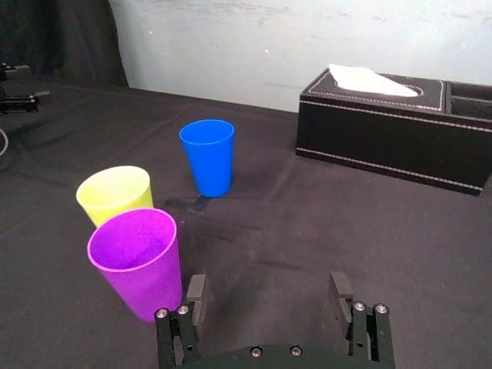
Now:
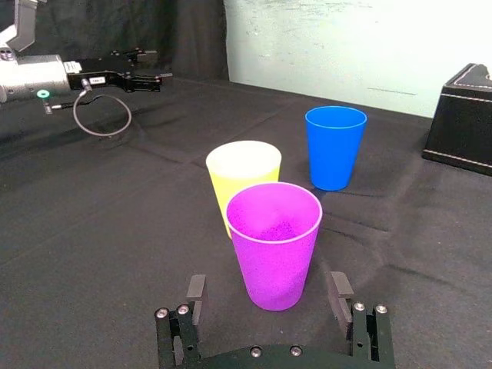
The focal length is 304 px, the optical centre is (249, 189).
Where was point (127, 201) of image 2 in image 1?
[8, 236]
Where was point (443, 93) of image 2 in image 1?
[301, 100]
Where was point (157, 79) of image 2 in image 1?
[31, 99]
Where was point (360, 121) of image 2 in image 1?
[229, 133]
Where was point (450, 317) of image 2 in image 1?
[300, 298]
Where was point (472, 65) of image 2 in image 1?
[327, 71]
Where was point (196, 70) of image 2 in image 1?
[91, 73]
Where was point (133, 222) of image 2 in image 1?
[15, 259]
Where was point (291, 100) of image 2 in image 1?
[186, 105]
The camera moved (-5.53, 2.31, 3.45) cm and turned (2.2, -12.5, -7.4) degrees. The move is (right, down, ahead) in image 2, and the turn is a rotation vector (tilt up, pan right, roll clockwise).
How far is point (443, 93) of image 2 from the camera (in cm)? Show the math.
Match in image 1: (301, 100)
Lens distortion: small
With the camera's turn undone = (301, 100) rotated by (-2.2, 12.5, 7.4) degrees = (383, 119)
Disparity in x = 383 - 443 = -60 px
Pixels from centre = 383 - 249 = 134 px
Depth = (focal length · move right - pixels from centre · move ahead) / disparity = (304 · (-5.53) - 134 · 3.45) / (-60) = (-1681.12 - 462.3) / (-60) = -2143.42 / (-60) = 35.7 cm
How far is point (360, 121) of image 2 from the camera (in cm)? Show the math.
Match in image 1: (229, 133)
Lens distortion: small
With the camera's turn undone = (229, 133) rotated by (-2.2, 12.5, 7.4) degrees = (302, 147)
Disparity in x = 302 - 360 = -58 px
Pixels from centre = 302 - 249 = 53 px
Depth = (focal length · move right - pixels from centre · move ahead) / disparity = (304 · (-5.53) - 53 · 3.45) / (-58) = (-1681.12 - 182.85) / (-58) = -1863.97 / (-58) = 32.1 cm
